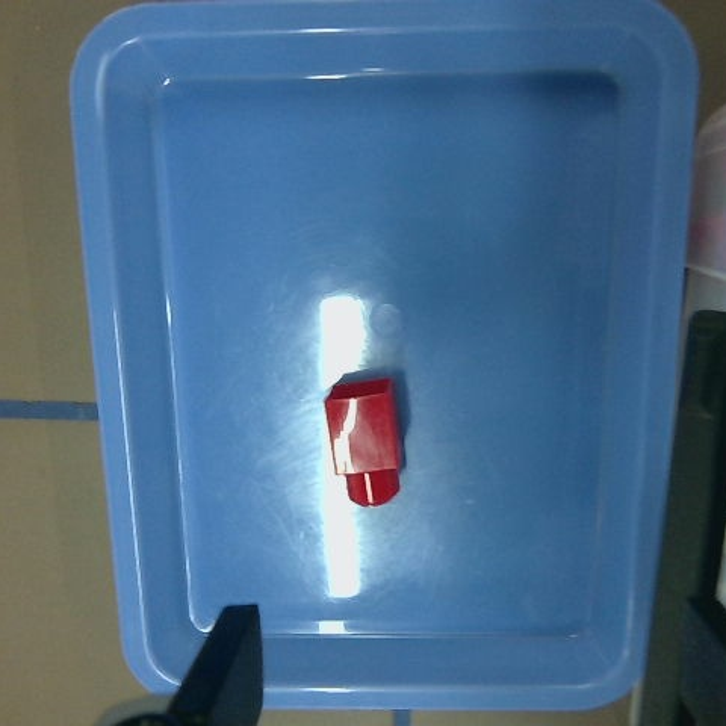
With respect to the gripper tips, the lateral displacement of the red block is 0.04 metres to the left.
The arm's lateral step to align the jaws with the blue tray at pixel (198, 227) is 0.11 metres to the left.
In the gripper's camera frame, the direction toward the blue tray is up.
The approach-axis offset between the TCP and the blue tray is 0.18 metres.
